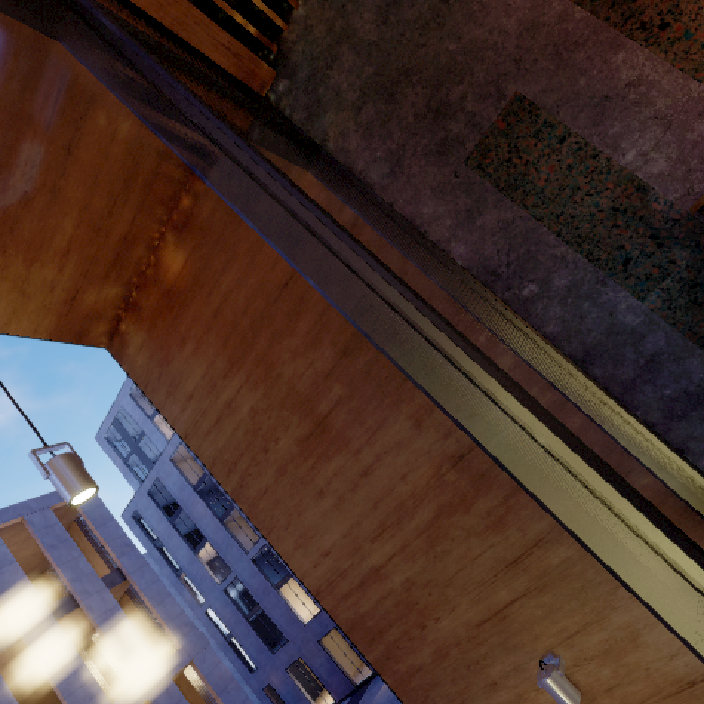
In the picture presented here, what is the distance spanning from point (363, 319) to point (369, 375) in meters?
2.28

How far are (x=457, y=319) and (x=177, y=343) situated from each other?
2.74 metres

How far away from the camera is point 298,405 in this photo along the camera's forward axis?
13.4ft

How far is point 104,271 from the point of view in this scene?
453 cm

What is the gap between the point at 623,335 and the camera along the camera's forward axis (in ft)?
9.92

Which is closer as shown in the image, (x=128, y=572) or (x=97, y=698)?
(x=97, y=698)

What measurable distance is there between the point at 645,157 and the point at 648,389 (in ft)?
4.44

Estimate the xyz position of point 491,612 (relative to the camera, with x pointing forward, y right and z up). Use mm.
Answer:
(3456, 1055, -1988)

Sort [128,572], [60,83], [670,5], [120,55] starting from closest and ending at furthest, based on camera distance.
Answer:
[120,55]
[670,5]
[60,83]
[128,572]

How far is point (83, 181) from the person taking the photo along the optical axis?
3935 mm

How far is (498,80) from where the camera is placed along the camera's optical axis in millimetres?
3264

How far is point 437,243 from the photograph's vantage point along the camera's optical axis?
11.4 ft

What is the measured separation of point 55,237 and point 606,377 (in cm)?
442

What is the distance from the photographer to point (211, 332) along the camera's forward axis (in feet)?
14.6

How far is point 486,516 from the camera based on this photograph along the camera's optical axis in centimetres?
343

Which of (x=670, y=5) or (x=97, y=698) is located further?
(x=97, y=698)

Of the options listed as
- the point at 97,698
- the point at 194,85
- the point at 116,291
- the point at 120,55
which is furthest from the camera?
the point at 97,698

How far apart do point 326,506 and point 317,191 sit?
2600 mm

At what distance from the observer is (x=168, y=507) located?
130 ft

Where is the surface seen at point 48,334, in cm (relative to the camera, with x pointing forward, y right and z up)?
(461, -300, 16)

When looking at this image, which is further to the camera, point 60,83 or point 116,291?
point 116,291

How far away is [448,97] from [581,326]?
5.82 ft

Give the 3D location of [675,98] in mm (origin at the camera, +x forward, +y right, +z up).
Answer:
(2875, 1796, 1392)
